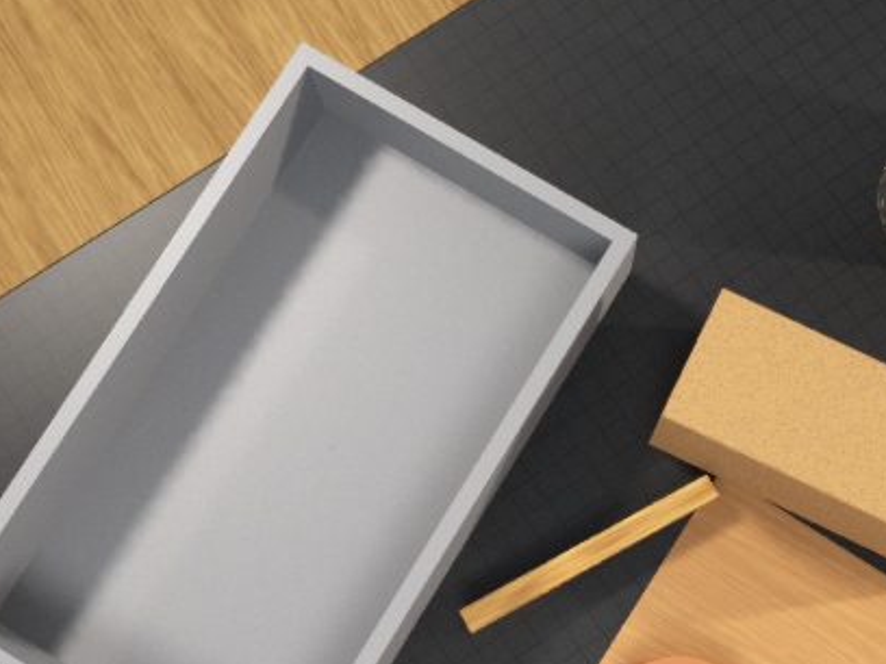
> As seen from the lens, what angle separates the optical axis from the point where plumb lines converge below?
about 14°
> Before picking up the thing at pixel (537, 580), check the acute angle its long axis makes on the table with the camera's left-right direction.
about 28°
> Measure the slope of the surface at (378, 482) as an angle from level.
about 0°
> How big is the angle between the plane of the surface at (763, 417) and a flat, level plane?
about 0°
